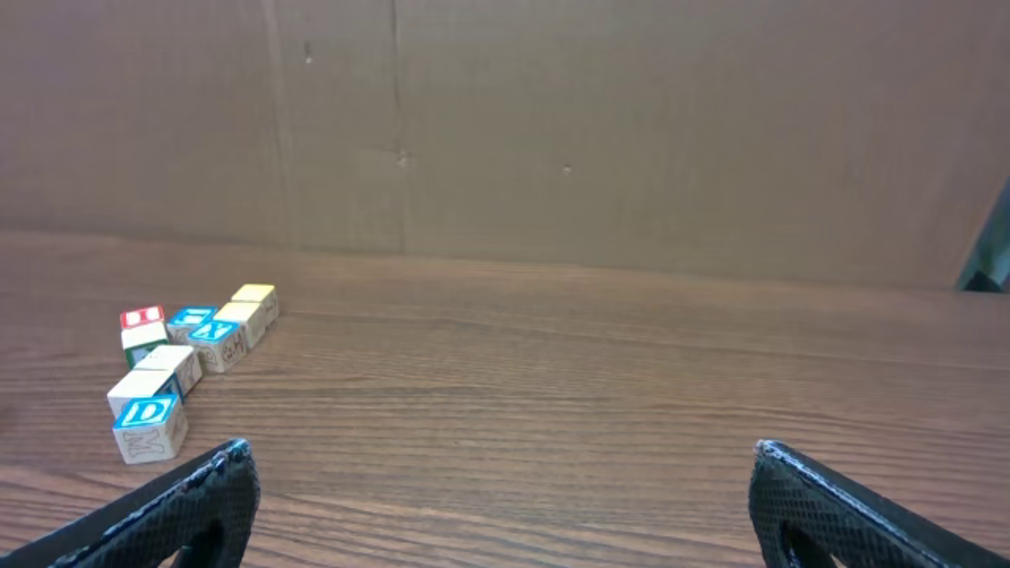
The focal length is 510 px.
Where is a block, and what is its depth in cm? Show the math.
Position in the image: (152, 426)
Edge pixels: (145, 398), (155, 459)
Apparent size = √((155 - 145)² + (459 - 398)²) = 62 px
True size ≈ 4.0 cm
Depth = focal length × true size / apparent size = 510 × 4.0 / 62 = 32.9 cm
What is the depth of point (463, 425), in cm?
36.9
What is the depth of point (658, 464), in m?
0.340
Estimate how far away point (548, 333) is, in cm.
48.4
